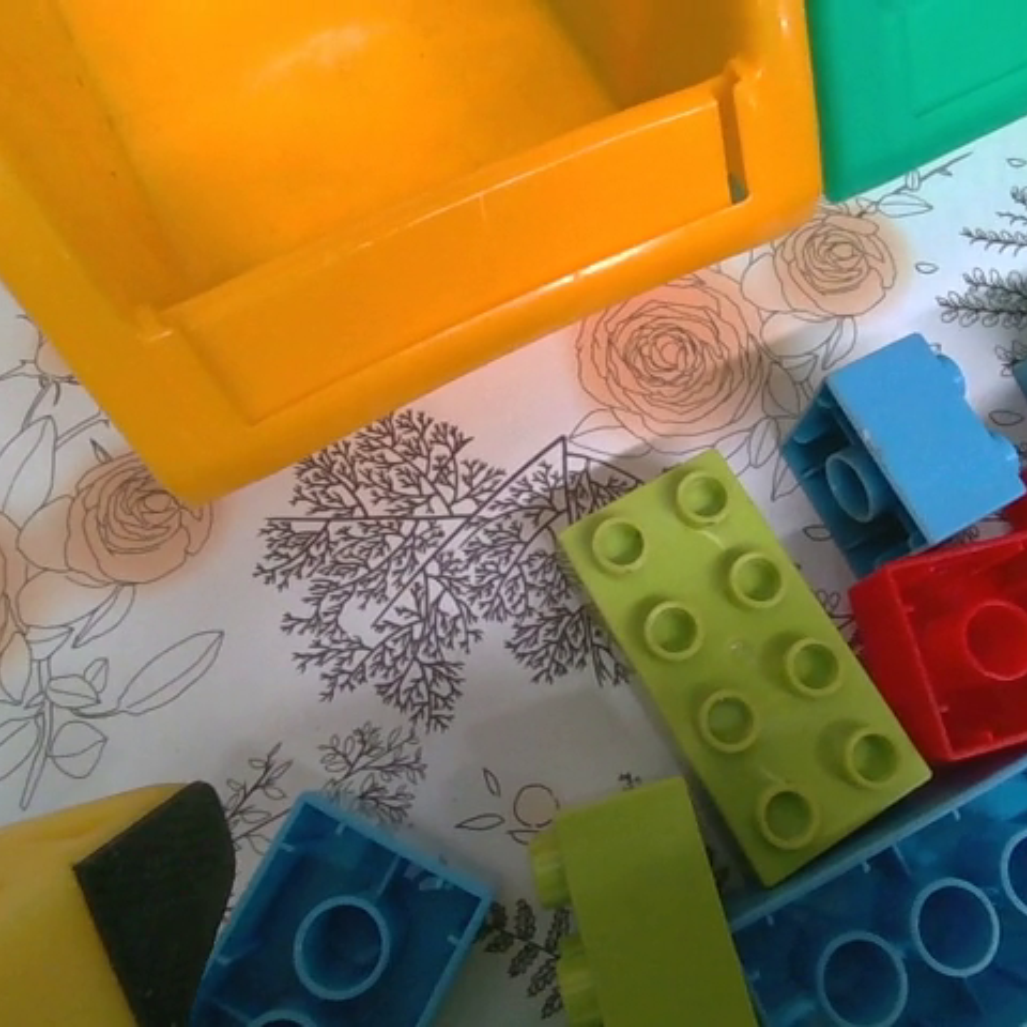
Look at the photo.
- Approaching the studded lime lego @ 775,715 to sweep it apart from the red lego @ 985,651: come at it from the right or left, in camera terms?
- right
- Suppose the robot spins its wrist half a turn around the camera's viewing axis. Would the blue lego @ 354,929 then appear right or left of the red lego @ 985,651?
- right
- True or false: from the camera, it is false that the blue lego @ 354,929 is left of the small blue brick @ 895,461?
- false
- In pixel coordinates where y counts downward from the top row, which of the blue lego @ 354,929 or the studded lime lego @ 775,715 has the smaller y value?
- the studded lime lego
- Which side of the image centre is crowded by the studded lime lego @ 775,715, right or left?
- right
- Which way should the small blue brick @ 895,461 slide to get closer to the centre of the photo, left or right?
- left
